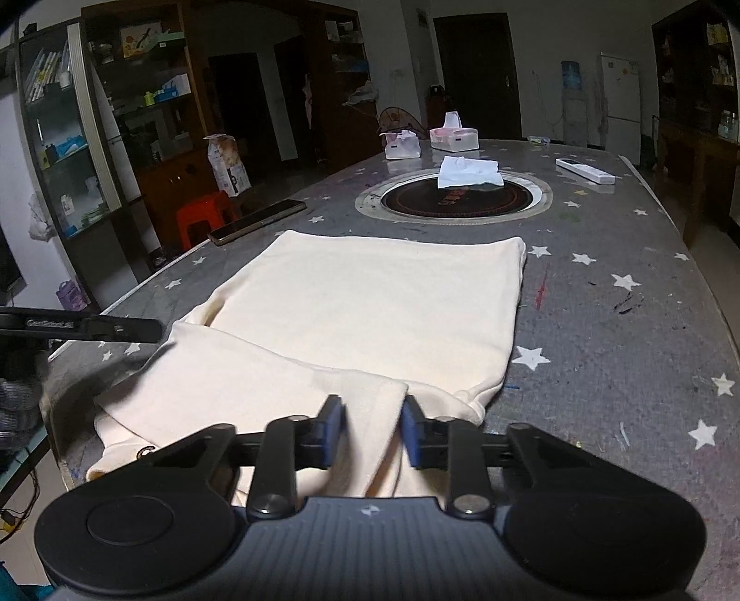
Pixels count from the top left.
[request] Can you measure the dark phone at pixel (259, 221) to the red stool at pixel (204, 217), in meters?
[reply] 1.629
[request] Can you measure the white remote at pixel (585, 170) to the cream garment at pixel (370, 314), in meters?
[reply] 0.547
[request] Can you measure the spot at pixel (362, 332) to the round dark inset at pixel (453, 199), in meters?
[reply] 0.333
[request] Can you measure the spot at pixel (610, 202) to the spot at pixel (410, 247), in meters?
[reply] 0.348
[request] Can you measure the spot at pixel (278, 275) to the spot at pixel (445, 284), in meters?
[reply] 0.170
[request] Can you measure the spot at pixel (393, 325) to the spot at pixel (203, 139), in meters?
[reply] 2.426
